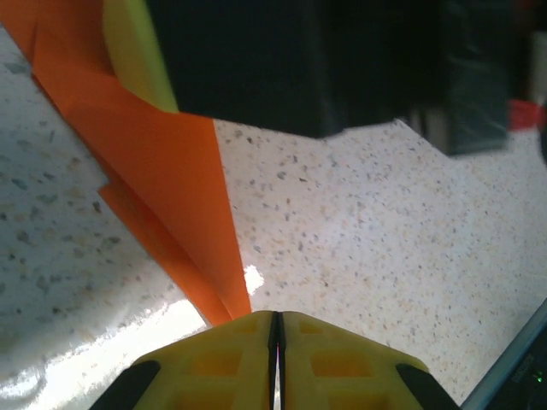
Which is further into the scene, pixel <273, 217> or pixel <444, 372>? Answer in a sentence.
Pixel <444, 372> is deeper.
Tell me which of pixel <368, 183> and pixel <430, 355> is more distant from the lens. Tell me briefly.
Pixel <430, 355>, I'd say.
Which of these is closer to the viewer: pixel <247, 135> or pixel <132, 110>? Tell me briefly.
Pixel <132, 110>, I think.
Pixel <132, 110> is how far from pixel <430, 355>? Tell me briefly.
9.7 inches or so.
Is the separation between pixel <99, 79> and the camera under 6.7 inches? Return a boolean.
true
